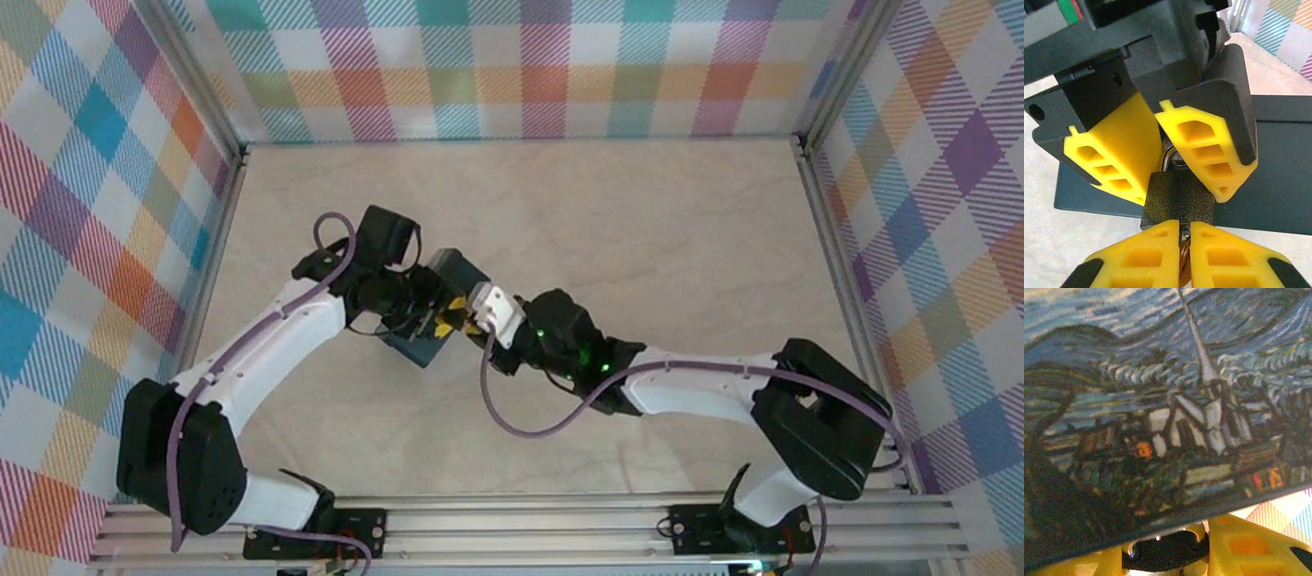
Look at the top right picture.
Work out how the tool tip must move in its own frame to touch the single dark padlock @ <1177, 206>. I need it in centimetres. Write numbers in words.
Answer:
left by zero centimetres; up by one centimetre; forward by one centimetre
